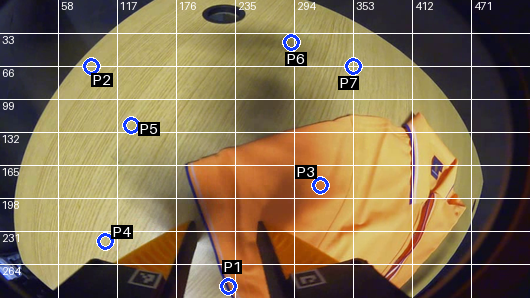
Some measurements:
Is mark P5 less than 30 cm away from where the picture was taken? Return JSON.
{"answer": true}
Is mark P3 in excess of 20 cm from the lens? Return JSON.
{"answer": false}
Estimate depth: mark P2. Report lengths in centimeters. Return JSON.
{"answer_cm": 14.3}
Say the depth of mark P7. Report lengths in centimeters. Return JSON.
{"answer_cm": 19.8}
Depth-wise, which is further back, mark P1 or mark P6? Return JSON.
{"answer": "mark P6"}
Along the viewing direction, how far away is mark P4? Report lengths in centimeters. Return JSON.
{"answer_cm": 11.3}
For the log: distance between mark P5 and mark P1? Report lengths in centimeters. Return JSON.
{"answer_cm": 19.2}
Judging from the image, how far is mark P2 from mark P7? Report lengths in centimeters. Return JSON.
{"answer_cm": 33.7}
